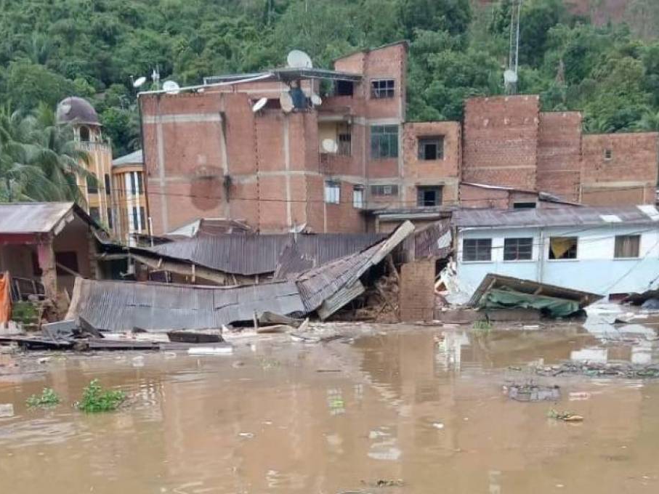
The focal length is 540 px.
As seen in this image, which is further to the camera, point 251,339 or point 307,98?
point 307,98

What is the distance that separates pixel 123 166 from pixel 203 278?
24660mm

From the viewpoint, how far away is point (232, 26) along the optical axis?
55880mm

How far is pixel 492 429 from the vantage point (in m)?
7.70

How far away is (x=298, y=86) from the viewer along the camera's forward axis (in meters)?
25.8

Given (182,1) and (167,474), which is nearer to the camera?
(167,474)

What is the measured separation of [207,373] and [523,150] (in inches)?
945

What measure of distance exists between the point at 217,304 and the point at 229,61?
125 feet

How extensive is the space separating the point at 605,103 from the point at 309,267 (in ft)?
116

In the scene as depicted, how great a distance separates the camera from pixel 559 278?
74.1 ft

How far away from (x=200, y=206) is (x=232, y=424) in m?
19.9

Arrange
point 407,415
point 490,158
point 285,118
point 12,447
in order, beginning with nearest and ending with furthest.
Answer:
point 12,447, point 407,415, point 285,118, point 490,158

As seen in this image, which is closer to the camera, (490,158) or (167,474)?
(167,474)

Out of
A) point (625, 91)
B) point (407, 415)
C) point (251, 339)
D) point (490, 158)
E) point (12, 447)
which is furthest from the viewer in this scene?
point (625, 91)

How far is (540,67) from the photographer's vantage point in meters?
54.1

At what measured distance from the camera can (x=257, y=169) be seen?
2635 cm

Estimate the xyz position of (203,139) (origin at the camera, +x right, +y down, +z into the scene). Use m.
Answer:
(-6.17, -5.26, 26.28)

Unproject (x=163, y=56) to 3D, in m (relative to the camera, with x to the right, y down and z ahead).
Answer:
(-16.40, -18.87, 52.94)

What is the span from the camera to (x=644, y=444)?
717cm

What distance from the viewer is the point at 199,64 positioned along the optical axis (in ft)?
153

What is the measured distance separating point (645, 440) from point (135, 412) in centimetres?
745

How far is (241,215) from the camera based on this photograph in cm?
2684

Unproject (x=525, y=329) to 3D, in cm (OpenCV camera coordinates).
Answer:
(612, 258, 1688)
